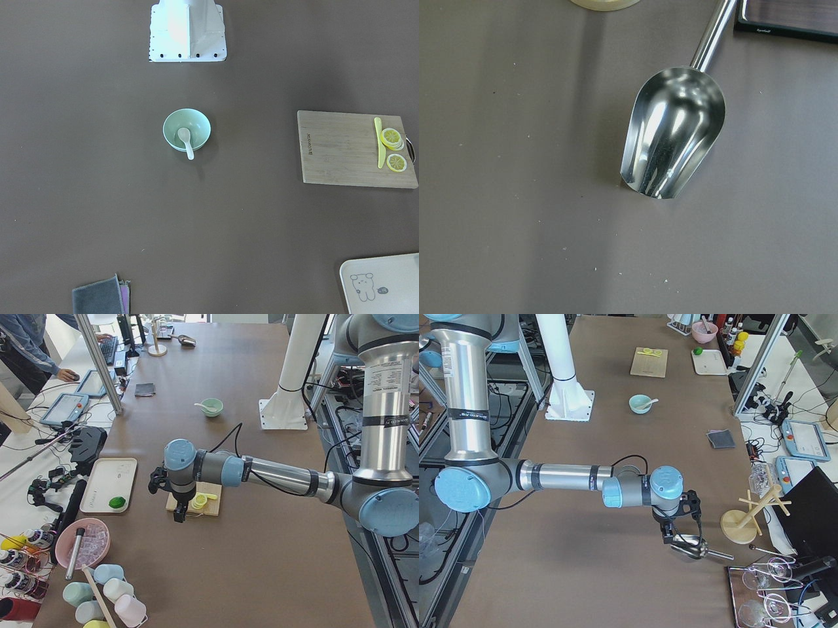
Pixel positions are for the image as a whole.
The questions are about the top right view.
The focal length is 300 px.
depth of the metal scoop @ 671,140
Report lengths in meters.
0.349 m
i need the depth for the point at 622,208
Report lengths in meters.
0.357 m
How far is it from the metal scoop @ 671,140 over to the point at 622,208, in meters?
0.099 m
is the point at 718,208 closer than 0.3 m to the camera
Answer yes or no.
No
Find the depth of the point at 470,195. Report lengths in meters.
0.362 m
